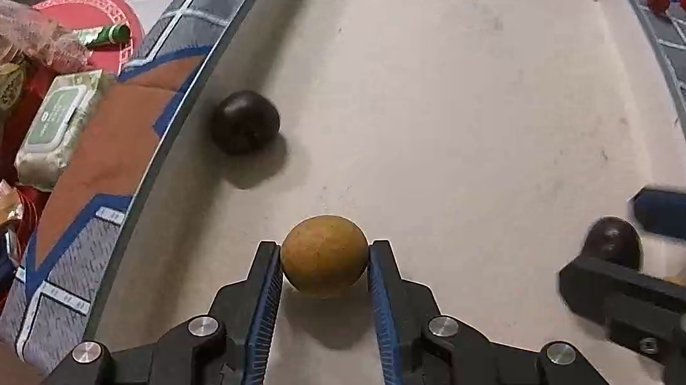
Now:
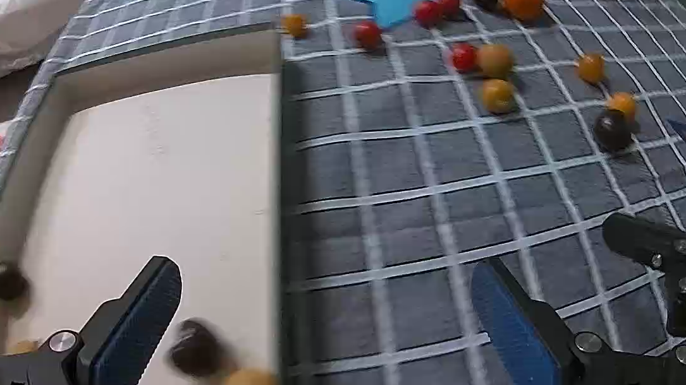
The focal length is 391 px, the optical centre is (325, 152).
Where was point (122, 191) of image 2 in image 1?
[448, 51]
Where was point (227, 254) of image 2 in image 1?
[601, 155]
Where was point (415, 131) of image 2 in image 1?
out of view
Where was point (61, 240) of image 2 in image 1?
[344, 88]
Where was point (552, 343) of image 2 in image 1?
on the gripper
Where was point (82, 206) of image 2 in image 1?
[380, 53]
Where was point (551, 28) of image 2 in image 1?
out of view
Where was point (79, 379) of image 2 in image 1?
on the gripper
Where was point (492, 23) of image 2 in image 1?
out of view
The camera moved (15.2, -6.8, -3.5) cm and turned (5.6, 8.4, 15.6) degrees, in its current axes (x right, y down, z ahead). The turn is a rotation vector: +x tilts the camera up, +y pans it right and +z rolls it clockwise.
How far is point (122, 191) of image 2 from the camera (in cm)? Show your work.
Same point in image 1: (448, 51)
Lens distortion: too large to triangulate
Depth by eye ≈ 22.9 cm
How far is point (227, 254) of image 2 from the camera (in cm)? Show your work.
Same point in image 1: (601, 155)
Lens distortion: too large to triangulate
Depth by eye ≈ 19.7 cm
